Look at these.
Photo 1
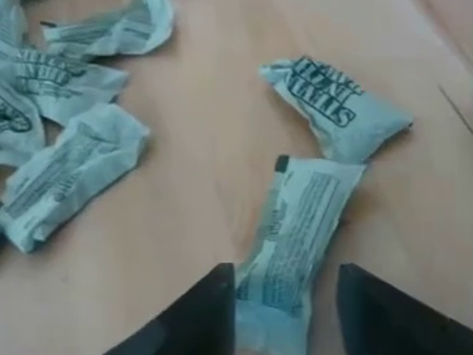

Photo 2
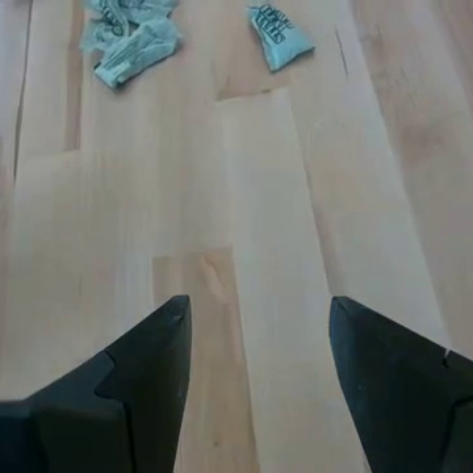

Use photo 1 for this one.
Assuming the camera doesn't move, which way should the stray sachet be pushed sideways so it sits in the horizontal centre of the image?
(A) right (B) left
B
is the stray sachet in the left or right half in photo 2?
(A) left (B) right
A
